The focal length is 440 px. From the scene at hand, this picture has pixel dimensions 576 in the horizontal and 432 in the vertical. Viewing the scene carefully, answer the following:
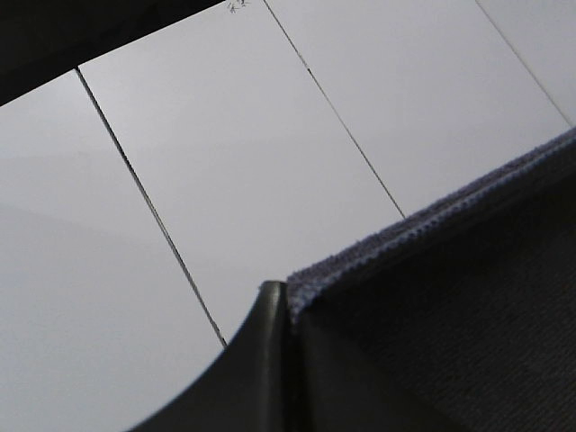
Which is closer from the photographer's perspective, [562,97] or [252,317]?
[252,317]

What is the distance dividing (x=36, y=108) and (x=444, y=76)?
81.1 cm

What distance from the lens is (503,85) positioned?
92.0 centimetres

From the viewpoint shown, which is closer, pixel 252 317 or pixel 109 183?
pixel 252 317

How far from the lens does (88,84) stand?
2.884ft

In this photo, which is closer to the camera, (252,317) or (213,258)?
(252,317)

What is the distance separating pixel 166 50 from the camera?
0.907 m

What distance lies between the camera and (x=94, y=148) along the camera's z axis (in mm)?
850

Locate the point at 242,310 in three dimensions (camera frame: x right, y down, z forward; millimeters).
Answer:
(-77, 201, 782)

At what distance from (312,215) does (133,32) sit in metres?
2.595

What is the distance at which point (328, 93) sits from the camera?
0.901m

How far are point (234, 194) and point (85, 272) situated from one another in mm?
294

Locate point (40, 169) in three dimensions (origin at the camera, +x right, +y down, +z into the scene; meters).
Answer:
(-0.459, -0.050, 0.836)

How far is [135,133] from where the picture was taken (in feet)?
2.825

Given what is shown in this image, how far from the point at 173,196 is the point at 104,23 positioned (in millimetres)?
2490

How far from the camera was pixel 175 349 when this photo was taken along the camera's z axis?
0.761 meters

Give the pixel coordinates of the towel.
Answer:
(450, 298)

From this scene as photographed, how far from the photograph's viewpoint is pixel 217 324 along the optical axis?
30.69 inches
